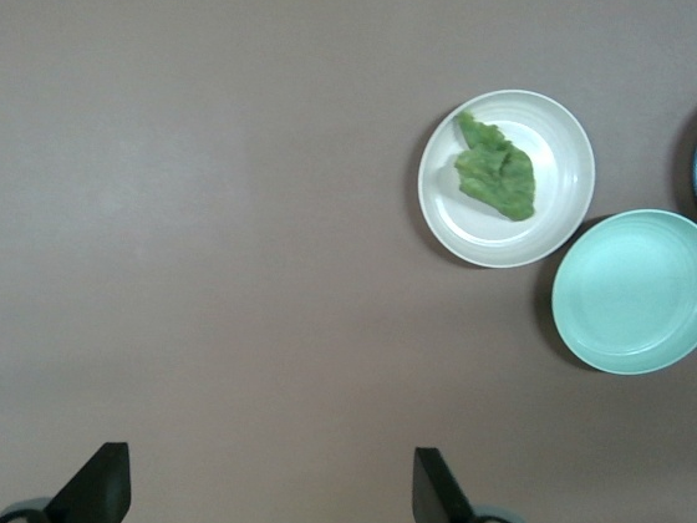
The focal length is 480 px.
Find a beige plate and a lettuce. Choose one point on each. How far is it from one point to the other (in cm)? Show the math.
Beige plate: pixel (563, 172), depth ≈ 55.3 cm
Lettuce: pixel (497, 169), depth ≈ 54.1 cm
Offset across the image ≈ 8.1 cm
Depth offset = 55.3 - 54.1 = 1.2 cm
Distance = sqrt(offset across the image^2 + depth offset^2) = sqrt(8.1^2 + 1.2^2) = 8.2 cm
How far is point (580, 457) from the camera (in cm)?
63.0
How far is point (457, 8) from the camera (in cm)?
53.8
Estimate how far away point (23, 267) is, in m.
0.60
